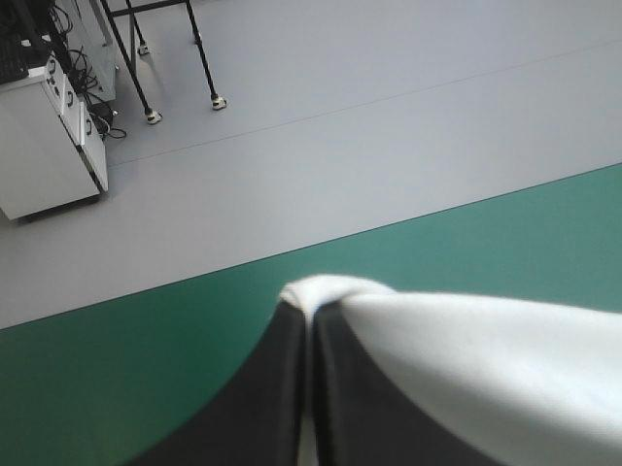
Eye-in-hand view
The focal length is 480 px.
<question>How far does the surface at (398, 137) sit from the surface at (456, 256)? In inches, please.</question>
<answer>62.5 inches</answer>
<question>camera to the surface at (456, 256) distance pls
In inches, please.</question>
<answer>25.4 inches</answer>
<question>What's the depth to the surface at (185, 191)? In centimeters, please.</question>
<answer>217.4 centimeters</answer>
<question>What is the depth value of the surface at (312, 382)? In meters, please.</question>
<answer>0.109 meters</answer>
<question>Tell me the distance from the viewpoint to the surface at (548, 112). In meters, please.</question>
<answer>2.132 meters</answer>
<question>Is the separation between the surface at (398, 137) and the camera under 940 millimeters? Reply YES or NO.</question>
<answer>NO</answer>
